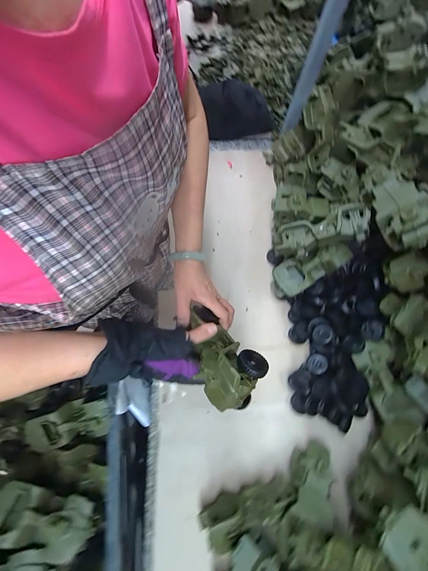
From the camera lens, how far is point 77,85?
15.7 cm

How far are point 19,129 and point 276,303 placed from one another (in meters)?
0.55

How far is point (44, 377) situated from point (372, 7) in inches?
48.56

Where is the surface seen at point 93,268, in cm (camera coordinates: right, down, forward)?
(-10.8, -1.5, 21.0)

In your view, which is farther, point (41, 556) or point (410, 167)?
point (410, 167)

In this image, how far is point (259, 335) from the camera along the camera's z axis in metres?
0.56

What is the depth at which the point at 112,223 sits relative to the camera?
0.693 ft

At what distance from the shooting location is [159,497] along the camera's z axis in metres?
0.47

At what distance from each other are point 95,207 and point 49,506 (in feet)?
1.84

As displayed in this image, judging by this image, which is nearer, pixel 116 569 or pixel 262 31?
pixel 116 569

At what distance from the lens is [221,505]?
442mm

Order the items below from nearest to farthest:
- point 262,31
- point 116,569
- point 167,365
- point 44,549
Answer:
point 167,365 < point 116,569 < point 44,549 < point 262,31

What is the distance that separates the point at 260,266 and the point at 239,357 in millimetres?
339

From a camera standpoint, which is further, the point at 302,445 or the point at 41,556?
the point at 302,445

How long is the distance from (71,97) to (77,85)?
0.01 m

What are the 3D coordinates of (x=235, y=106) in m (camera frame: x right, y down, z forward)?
(0.058, -0.481, 0.629)

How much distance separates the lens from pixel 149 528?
45.9cm

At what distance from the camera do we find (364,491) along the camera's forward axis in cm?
41.9

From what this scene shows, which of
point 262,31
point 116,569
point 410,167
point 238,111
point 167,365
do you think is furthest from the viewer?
point 262,31

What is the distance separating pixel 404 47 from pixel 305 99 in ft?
0.72

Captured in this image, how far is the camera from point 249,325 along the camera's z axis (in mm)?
574

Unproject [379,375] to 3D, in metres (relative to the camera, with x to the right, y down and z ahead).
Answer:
(0.353, 0.192, 0.499)

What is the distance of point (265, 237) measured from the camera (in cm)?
64.4
